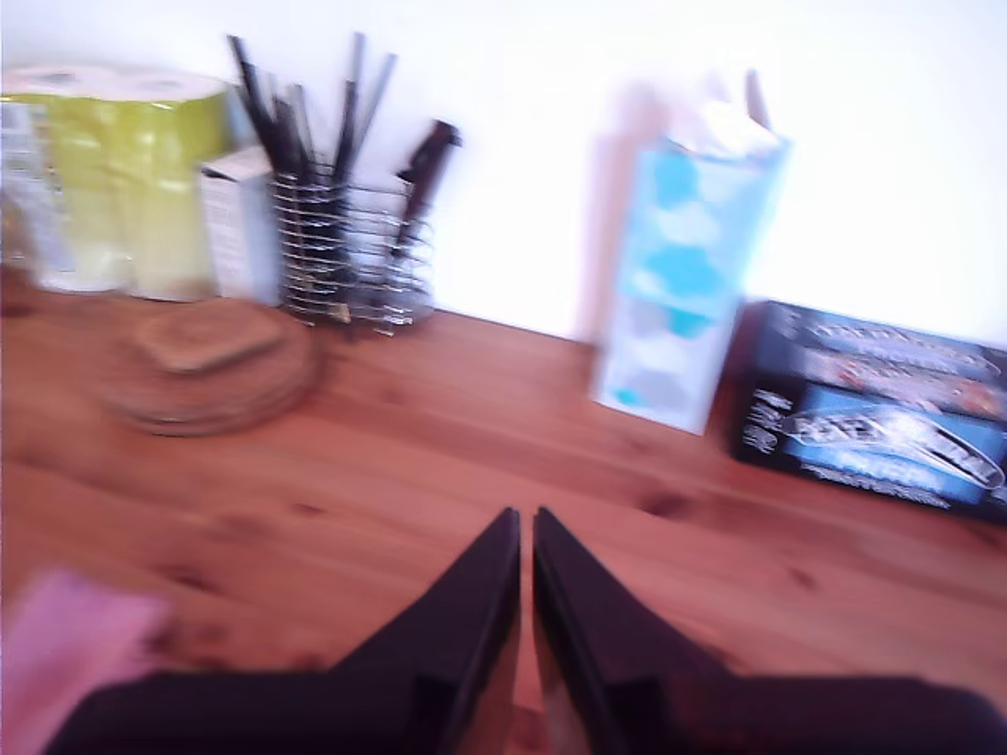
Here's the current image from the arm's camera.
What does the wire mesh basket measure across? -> 15.0cm
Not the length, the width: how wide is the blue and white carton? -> 9.7cm
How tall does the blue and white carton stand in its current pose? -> 24.0cm
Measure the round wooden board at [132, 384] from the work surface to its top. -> 3.3cm
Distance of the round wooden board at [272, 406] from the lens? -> 62.2cm
